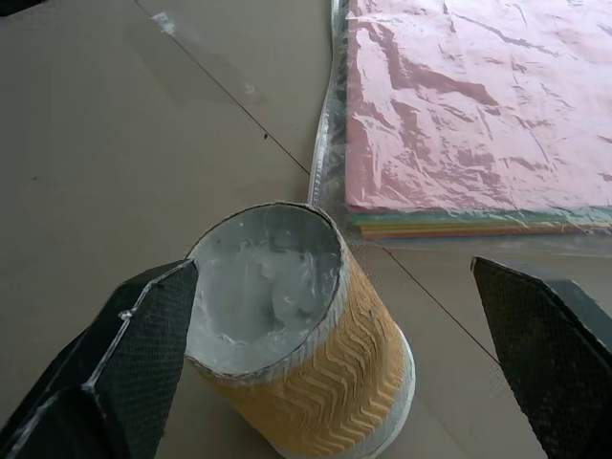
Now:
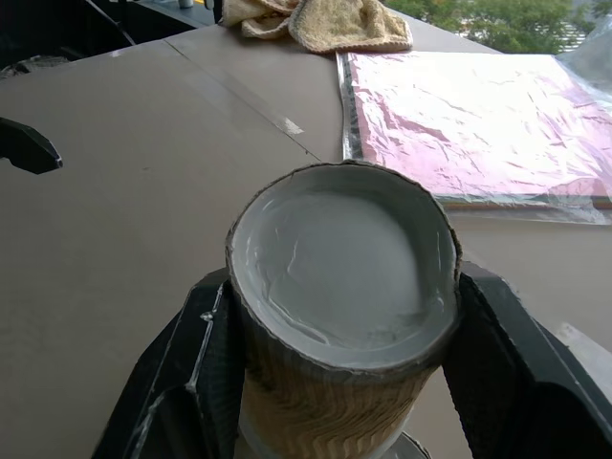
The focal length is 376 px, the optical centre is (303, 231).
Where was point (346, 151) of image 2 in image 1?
[321, 134]
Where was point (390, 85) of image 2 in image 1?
[407, 12]
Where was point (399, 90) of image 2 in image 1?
[420, 19]
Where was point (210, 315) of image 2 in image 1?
on the gripper
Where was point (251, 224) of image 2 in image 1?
moved
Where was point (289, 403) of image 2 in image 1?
on the gripper
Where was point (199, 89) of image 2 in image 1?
[139, 45]
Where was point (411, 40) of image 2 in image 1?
out of view
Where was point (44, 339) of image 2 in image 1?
out of view
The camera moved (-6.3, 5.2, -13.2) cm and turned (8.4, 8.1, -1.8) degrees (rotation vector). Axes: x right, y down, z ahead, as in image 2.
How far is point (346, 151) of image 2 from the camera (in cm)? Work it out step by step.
Same point in image 1: (321, 134)
Lens distortion: small
Corrected for the turn = (321, 134) rotated by (-8.4, -8.1, 1.8) degrees = (270, 191)
Disparity in x = 270 - 346 = -76 px
Pixels from centre = 270 - 303 = -33 px
Depth = (focal length * move right - pixels from centre * move ahead) / disparity = (376 * (-6.3) - (-33) * (-13.2)) / (-76) = (-2368.8 - 435.6) / (-76) = -2804.4 / (-76) = 36.9 cm
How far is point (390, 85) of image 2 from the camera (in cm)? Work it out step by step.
Same point in image 1: (407, 12)
Lens distortion: small
Corrected for the turn = (407, 12) rotated by (-8.4, -8.1, 1.8) degrees = (352, 88)
Disparity in x = 352 - 390 = -38 px
Pixels from centre = 352 - 303 = 49 px
Depth = (focal length * move right - pixels from centre * move ahead) / disparity = (376 * (-6.3) - 49 * (-13.2)) / (-38) = (-2368.8 - (-646.8)) / (-38) = -1722 / (-38) = 45.3 cm
